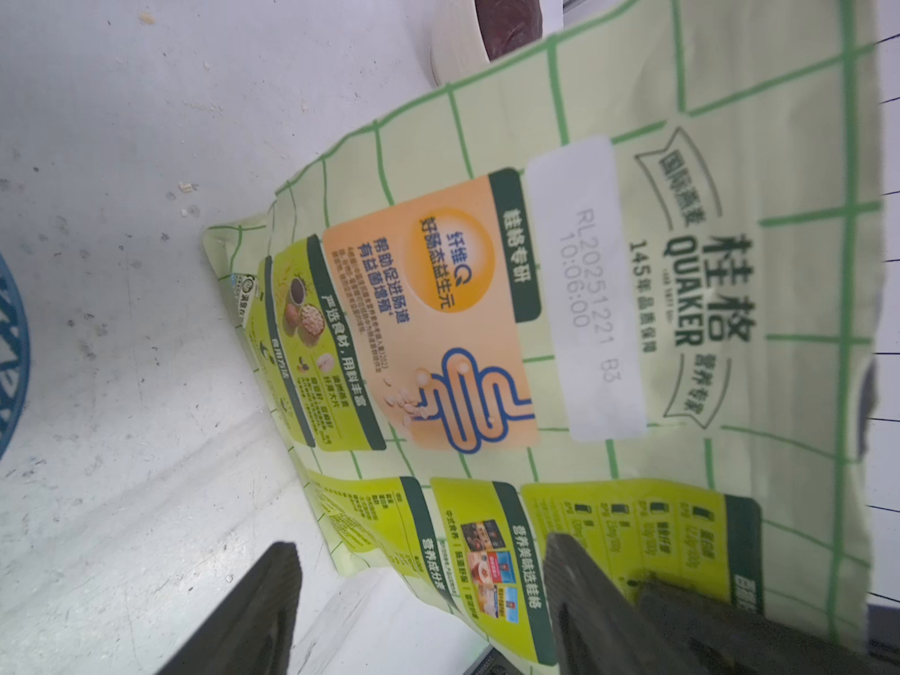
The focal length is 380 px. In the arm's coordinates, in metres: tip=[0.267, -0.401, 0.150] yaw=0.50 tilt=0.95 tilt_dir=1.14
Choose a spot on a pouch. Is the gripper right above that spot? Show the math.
Pouch: pixel (579, 350)
Where the gripper would land: (402, 551)
Gap right in the picture: about 0.021 m
Gap up in the picture: about 0.048 m
Picture right, in the arm's axes = (cos(yaw), sin(yaw)) = (cos(0.50), sin(0.50)) = (0.878, 0.479)
Picture up, in the arm's axes = (-sin(yaw), cos(yaw)) = (-0.479, 0.878)
Move = gap right * picture right + gap up * picture up = 0.021 * (0.878, 0.479) + 0.048 * (-0.479, 0.878) = (-0.005, 0.052) m
New position = tip + move = (0.267, -0.401) + (-0.005, 0.052) = (0.262, -0.349) m
Length of the move = sqrt((-0.005)^2 + 0.052^2) = 0.052 m
Lined up (within 0.02 m)? 0.052 >= 0.02, so no
